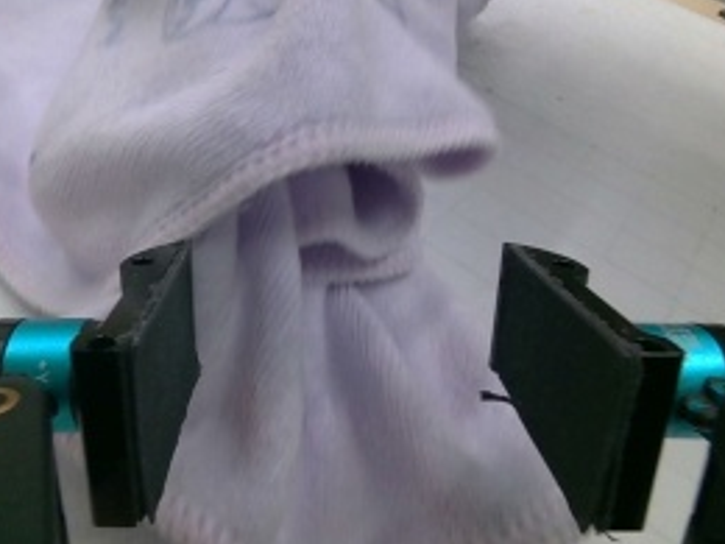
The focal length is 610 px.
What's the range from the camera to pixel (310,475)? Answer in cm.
Roughly 11.2 cm.
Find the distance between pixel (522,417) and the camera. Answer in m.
Roughly 0.100 m.
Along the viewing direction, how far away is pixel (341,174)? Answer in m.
Roughly 0.137 m.
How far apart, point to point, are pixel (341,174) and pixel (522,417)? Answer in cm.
Roughly 6.6 cm.
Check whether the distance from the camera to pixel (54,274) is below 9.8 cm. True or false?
False.
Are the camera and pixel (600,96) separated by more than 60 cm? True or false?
False.
